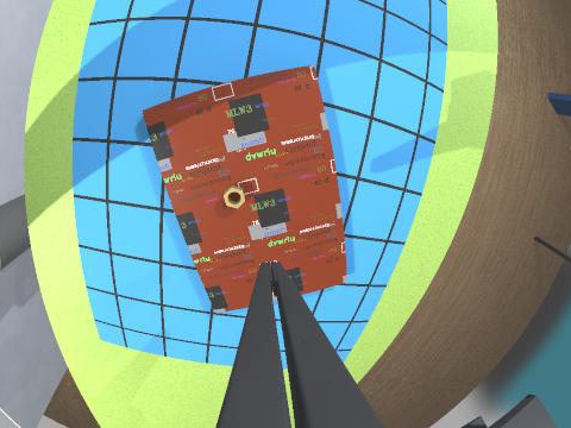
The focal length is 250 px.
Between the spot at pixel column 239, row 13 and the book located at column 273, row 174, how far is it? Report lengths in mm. Somewhere around 146 mm.
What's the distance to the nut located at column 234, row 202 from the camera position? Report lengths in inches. Around 8.1 in.
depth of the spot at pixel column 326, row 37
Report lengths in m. I'd estimate 0.181 m.
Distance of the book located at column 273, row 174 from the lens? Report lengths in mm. The camera is 205 mm from the book located at column 273, row 174.
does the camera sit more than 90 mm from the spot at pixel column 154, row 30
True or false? True.
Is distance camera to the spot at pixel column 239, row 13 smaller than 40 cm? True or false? True.
